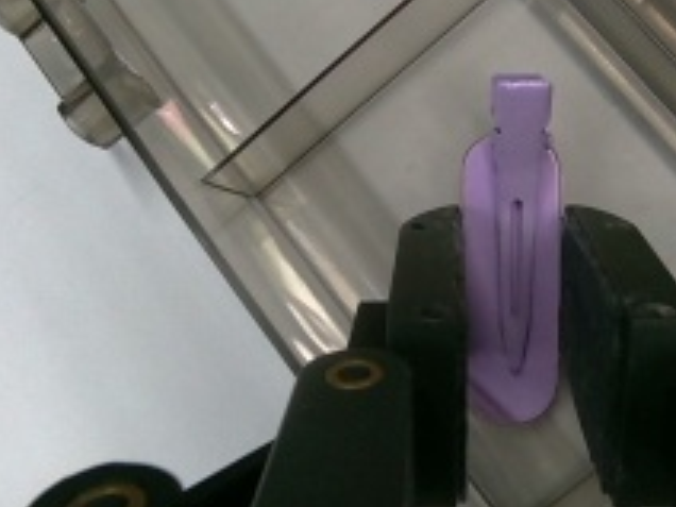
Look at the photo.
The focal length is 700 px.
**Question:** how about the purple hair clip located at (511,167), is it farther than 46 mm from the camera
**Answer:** Yes.

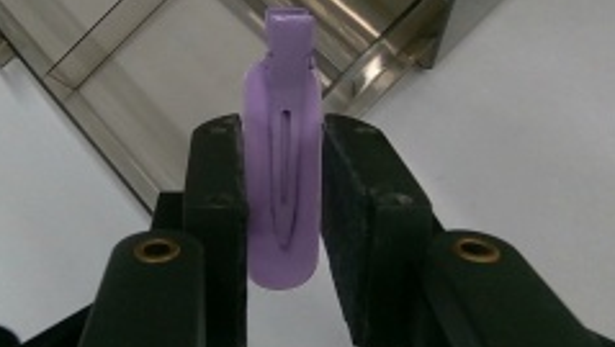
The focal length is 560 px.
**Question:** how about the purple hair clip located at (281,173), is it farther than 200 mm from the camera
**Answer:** No.

